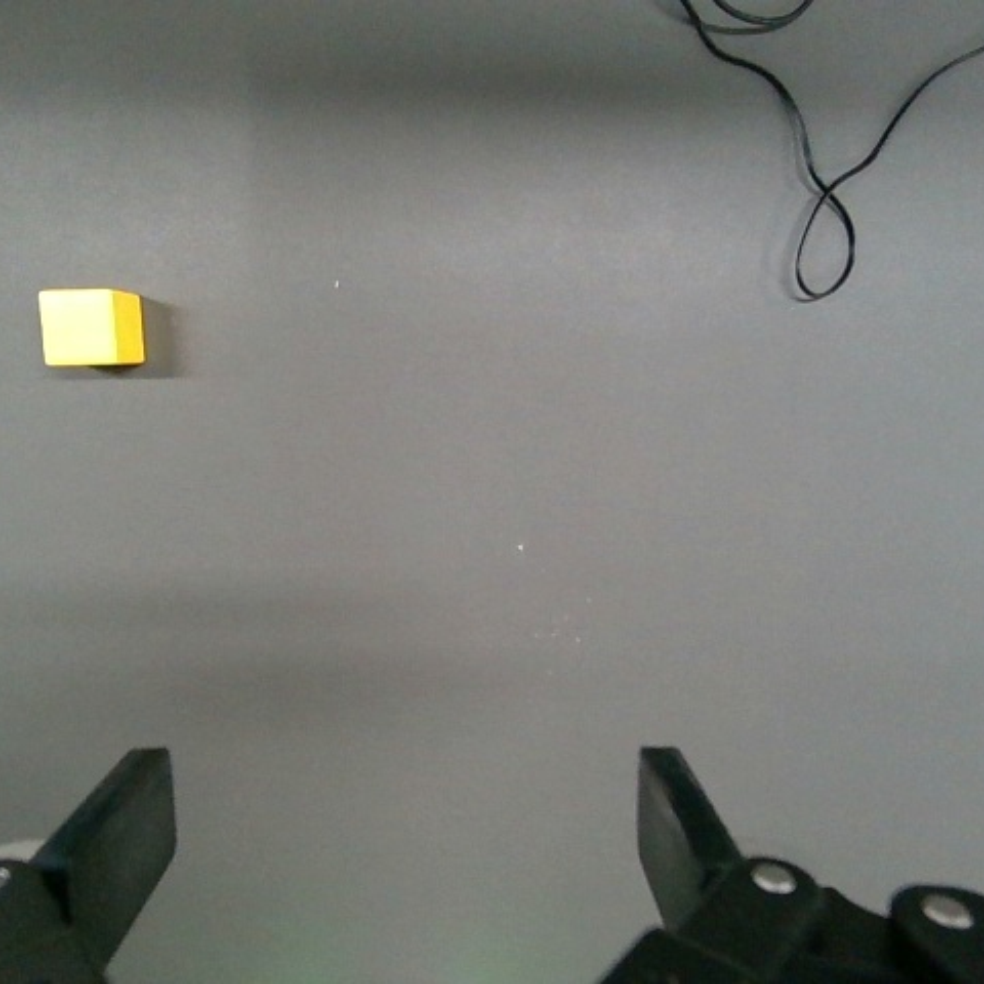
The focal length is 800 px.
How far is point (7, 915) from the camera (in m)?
0.098
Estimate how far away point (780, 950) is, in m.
0.090
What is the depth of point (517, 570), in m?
0.594
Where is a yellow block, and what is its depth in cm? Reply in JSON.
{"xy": [89, 326], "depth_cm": 52.8}
